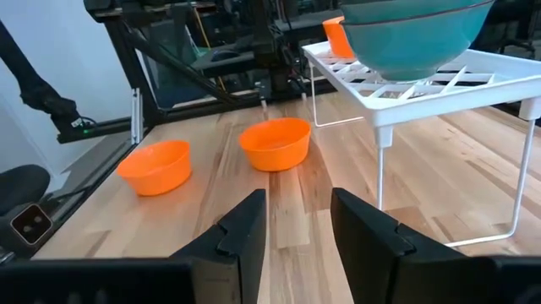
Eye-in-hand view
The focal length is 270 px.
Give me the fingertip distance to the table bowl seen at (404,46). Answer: 16.3 centimeters
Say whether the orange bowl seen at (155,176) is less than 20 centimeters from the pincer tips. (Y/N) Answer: N
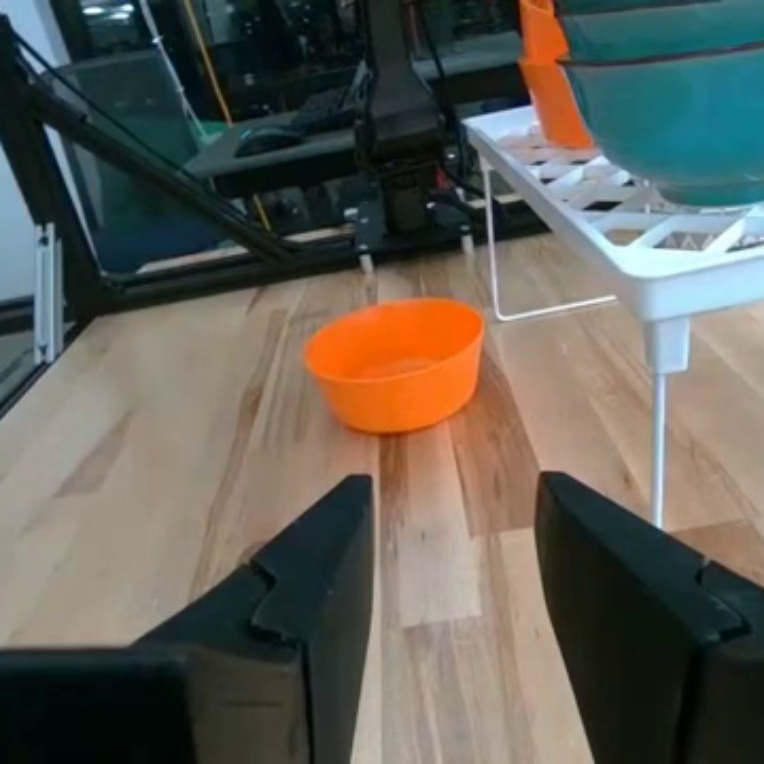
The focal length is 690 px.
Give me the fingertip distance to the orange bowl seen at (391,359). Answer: 39.8 centimeters
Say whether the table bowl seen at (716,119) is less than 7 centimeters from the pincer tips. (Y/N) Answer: N
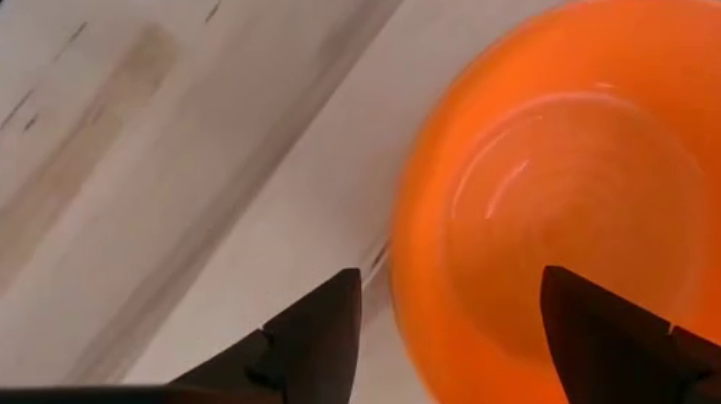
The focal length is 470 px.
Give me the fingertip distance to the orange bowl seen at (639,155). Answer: 8.2 centimeters
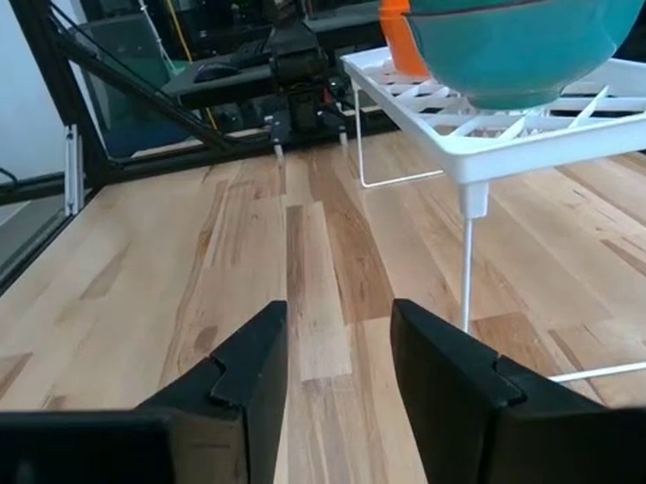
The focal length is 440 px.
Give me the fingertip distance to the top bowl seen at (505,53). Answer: 16.2 centimeters
